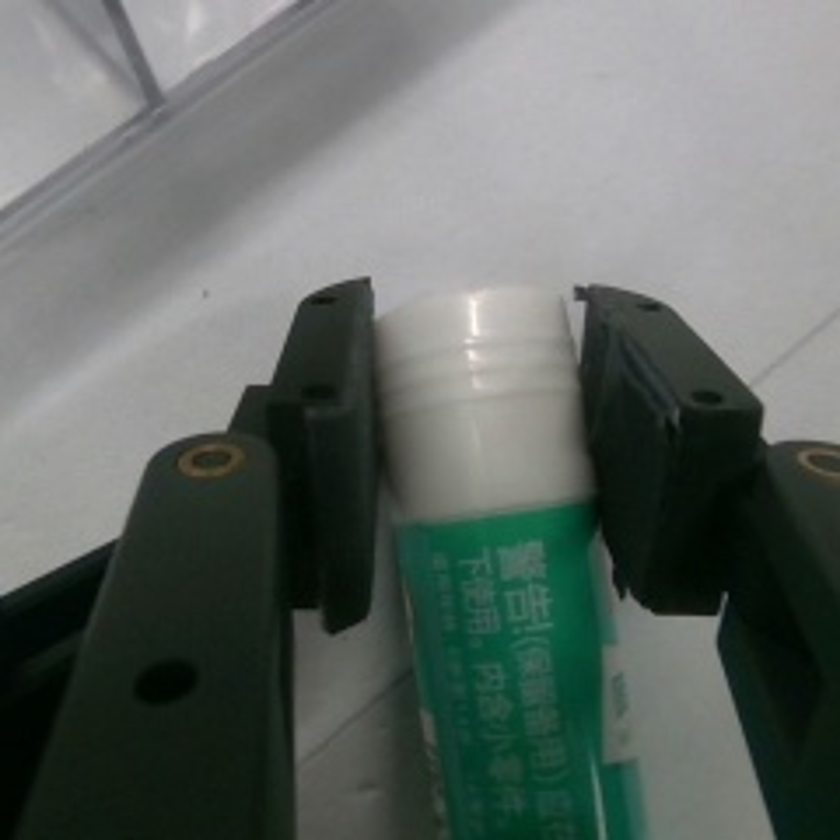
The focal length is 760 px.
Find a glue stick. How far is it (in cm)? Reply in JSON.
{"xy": [523, 691], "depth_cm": 8.4}
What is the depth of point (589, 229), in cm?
12.2
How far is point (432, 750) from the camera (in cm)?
8.9
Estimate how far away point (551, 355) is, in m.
0.094
